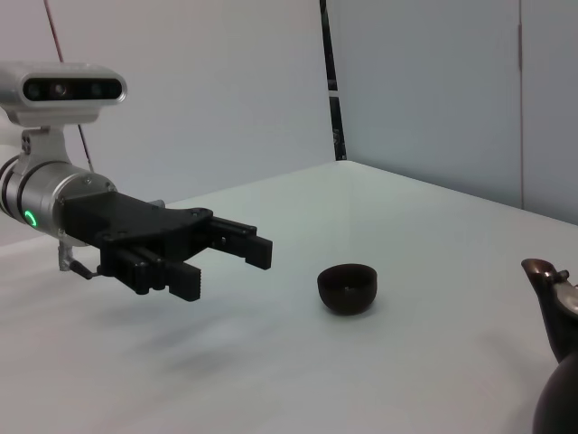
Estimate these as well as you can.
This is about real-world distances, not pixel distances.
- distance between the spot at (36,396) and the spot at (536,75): 0.556 m.
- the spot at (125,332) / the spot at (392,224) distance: 0.323 m.
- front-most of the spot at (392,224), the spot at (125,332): The spot at (125,332).
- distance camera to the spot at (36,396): 0.411 m.
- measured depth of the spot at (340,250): 0.592 m.
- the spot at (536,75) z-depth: 0.581 m.
